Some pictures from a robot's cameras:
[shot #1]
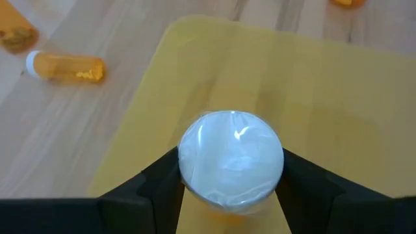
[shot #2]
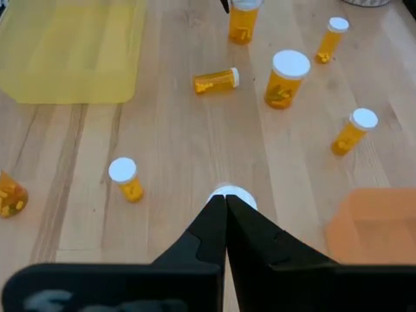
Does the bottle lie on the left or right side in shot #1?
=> left
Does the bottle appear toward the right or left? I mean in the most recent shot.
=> right
